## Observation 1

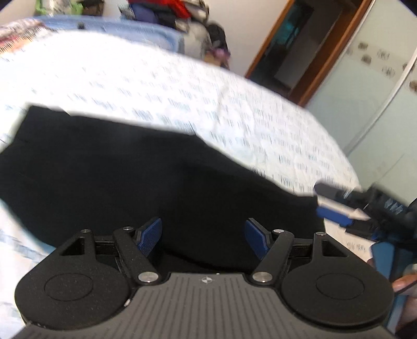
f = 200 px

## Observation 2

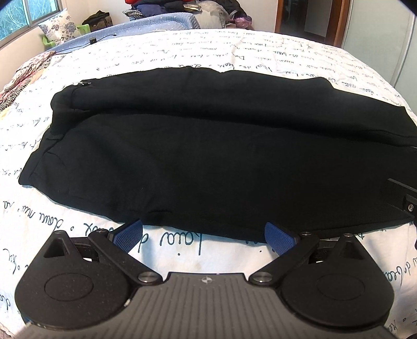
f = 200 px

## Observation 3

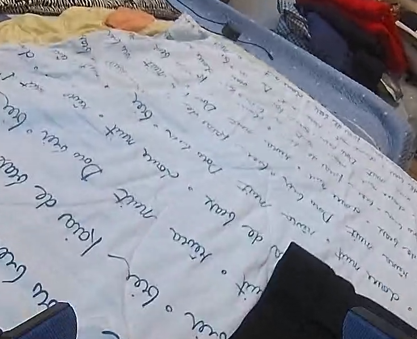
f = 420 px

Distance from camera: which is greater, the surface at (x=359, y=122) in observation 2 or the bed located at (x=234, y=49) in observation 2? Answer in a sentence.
The farther one is the bed located at (x=234, y=49) in observation 2.
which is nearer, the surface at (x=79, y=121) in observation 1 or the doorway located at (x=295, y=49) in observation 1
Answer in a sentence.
I'd say the surface at (x=79, y=121) in observation 1.
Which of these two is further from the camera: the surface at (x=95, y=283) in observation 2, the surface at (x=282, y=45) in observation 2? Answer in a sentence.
The surface at (x=282, y=45) in observation 2 is farther.
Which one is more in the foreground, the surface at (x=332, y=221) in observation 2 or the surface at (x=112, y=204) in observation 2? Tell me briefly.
The surface at (x=332, y=221) in observation 2, it seems.
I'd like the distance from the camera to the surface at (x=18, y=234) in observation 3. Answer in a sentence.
It's 271 mm away.
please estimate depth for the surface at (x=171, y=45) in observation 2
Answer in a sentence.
It's about 311 mm away.
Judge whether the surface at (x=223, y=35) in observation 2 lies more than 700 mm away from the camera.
No
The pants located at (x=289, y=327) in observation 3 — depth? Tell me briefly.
Estimated at 297 mm.
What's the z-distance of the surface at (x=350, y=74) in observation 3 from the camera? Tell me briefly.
1879 mm.
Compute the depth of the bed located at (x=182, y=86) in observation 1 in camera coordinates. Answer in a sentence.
The camera is 437 mm from the bed located at (x=182, y=86) in observation 1.
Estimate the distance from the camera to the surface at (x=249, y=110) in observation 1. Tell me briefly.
Maybe 498 mm.
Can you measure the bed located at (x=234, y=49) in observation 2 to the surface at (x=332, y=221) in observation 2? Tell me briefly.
318 mm or so.
